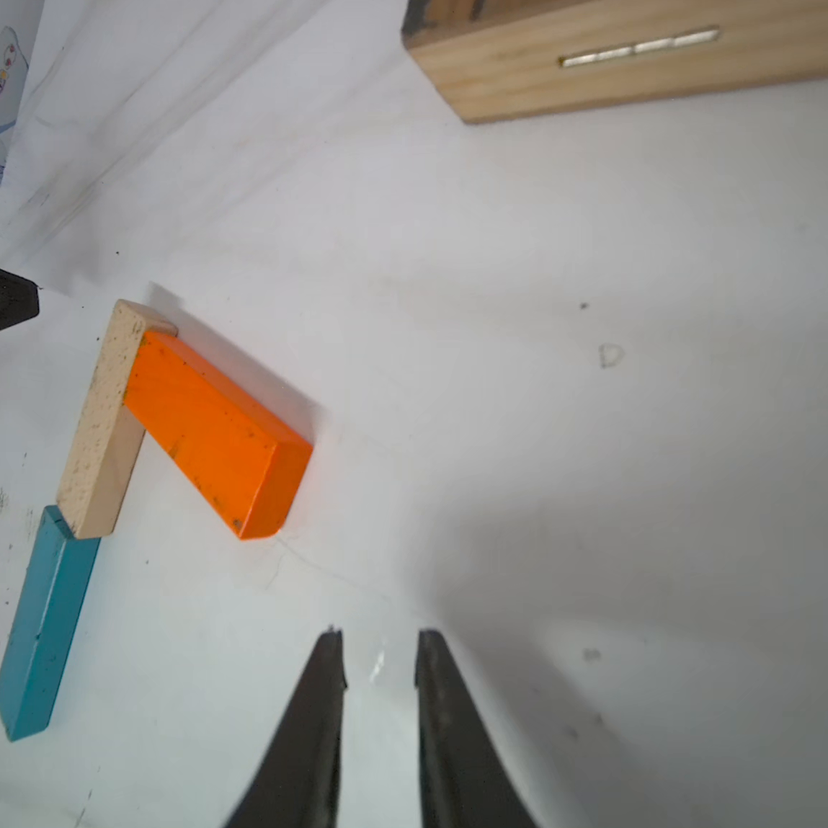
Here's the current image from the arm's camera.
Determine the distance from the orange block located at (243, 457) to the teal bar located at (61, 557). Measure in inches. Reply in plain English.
Measured point to point, the orange block located at (243, 457) and the teal bar located at (61, 557) are 4.8 inches apart.
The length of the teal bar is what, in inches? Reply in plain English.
Measured end to end, the teal bar is approximately 3.5 inches.
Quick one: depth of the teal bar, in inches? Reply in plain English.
Measured from the camera, the teal bar is 7.8 inches away.
